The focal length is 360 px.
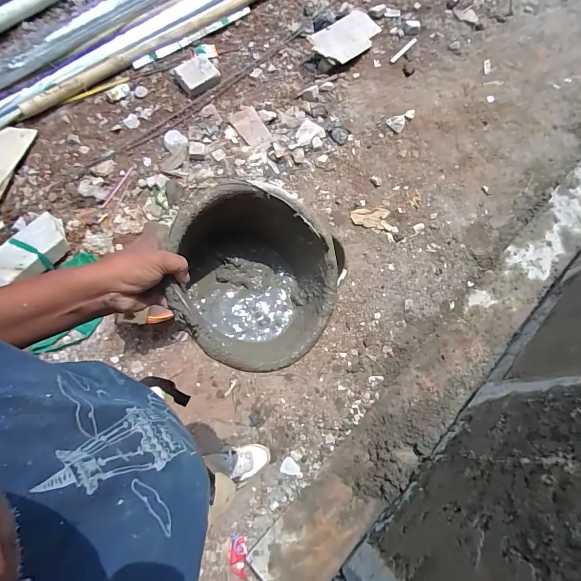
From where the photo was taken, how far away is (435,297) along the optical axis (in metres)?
1.619

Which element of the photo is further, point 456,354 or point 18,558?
point 456,354

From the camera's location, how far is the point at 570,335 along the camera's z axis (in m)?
1.123

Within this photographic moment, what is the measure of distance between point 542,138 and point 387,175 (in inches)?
34.41

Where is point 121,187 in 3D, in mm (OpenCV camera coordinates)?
(-830, -504, 1753)

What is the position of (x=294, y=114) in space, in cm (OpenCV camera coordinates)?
(2.1, -96.3, 195.8)

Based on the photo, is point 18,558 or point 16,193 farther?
point 16,193

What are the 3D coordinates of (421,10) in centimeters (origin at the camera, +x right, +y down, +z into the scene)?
(82.3, -175.9, 225.8)

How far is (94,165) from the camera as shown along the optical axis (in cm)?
178.1

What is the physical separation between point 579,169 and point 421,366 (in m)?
1.360

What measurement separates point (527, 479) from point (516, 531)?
0.114m

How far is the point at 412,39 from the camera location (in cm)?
215.4

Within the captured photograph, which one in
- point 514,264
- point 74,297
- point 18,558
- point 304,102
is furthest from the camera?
point 304,102

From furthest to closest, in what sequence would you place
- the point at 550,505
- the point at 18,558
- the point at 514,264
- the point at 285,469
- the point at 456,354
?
the point at 514,264, the point at 456,354, the point at 285,469, the point at 550,505, the point at 18,558

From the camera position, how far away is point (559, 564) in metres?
0.572

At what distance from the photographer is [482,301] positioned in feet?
5.300

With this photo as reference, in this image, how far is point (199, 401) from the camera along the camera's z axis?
143.8 cm

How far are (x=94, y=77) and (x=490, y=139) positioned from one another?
2.199 metres

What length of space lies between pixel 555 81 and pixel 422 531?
2420 millimetres

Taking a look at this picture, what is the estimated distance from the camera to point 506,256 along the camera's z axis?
5.571 feet

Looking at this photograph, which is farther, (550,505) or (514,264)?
(514,264)

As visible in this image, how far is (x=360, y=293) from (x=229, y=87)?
1.425 meters

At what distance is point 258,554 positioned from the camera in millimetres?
1253
